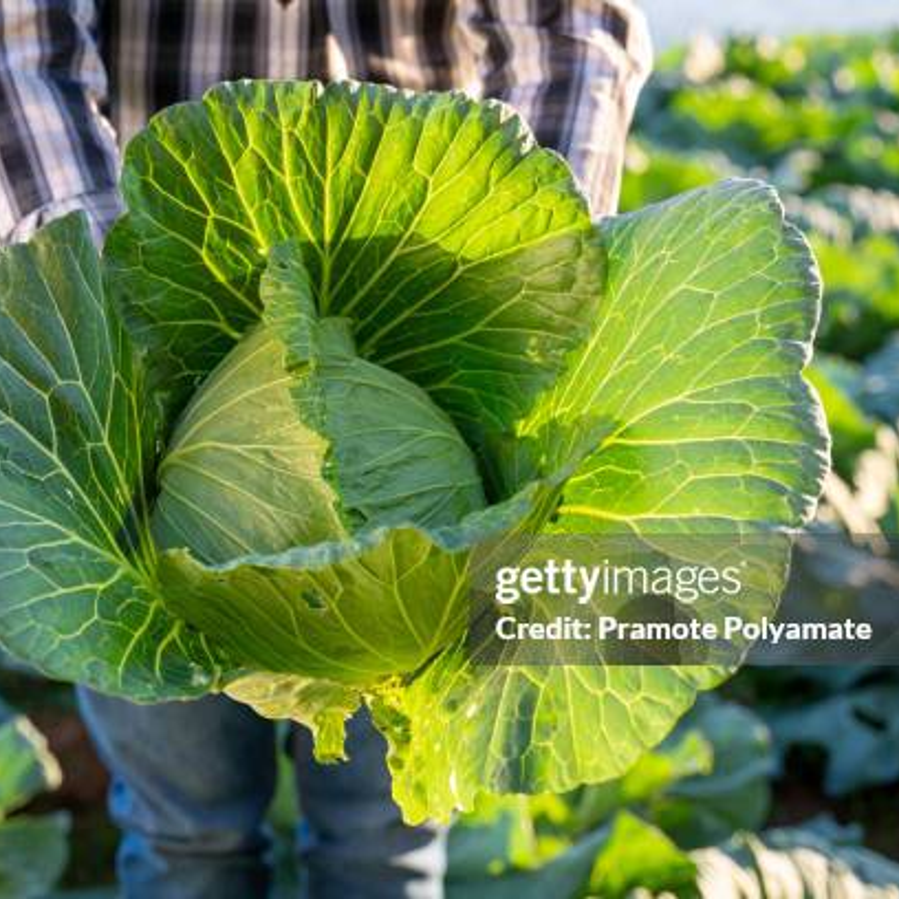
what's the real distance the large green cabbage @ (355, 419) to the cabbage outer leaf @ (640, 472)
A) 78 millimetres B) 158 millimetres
B)
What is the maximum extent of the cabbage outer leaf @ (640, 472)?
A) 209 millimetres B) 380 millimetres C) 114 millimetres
B)
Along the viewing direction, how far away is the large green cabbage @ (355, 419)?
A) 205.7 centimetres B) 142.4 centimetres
B)
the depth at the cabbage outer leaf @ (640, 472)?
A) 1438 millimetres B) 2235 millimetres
A)
